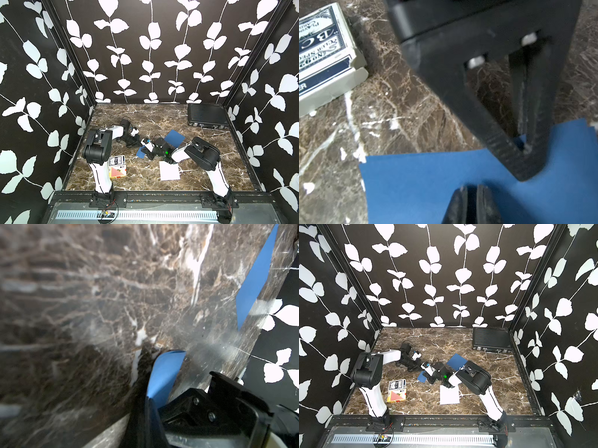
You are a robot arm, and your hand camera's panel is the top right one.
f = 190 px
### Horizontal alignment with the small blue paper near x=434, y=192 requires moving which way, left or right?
left

